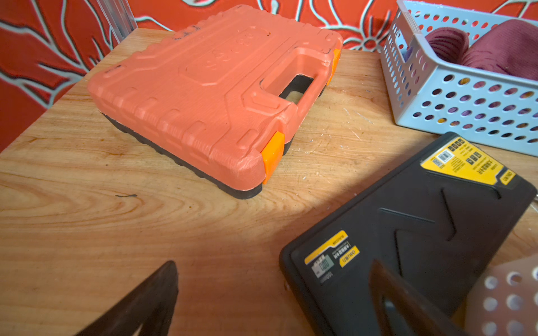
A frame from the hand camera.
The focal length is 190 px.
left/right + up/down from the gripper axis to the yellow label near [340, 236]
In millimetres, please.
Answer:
52 to the right / 23 down
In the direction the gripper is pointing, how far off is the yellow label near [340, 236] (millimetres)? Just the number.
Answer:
41
